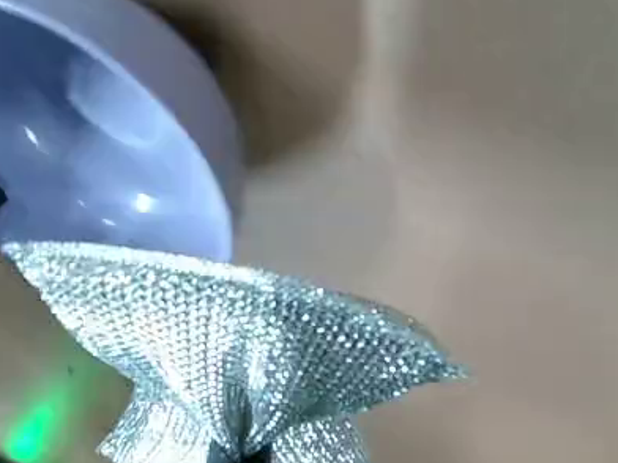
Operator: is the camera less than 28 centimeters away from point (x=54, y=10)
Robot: yes
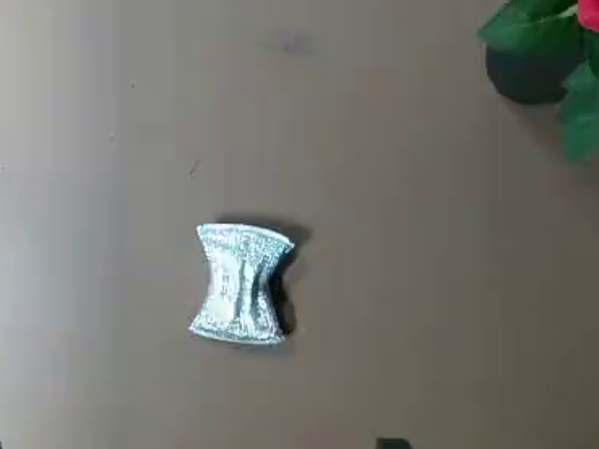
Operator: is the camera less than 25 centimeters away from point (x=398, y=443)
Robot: yes
